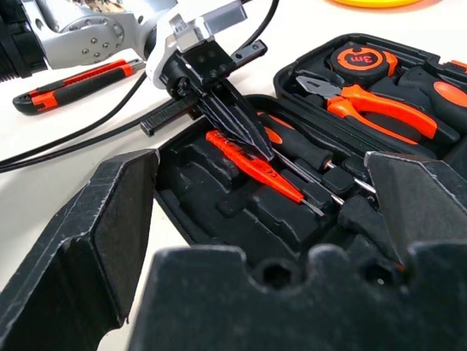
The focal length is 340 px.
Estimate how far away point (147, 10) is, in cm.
25.5
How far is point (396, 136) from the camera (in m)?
0.252
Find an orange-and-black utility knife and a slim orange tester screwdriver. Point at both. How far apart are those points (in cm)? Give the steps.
Orange-and-black utility knife: pixel (72, 89), depth ≈ 38.2 cm
Slim orange tester screwdriver: pixel (257, 167), depth ≈ 25.3 cm
Difference across the image ≈ 22.0 cm
Depth difference = 38.2 - 25.3 = 12.9 cm
Straight-line distance = √(difference across the image² + depth difference²) = √(22.0² + 12.9²) = 25.5 cm
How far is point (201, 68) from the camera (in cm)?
24.6
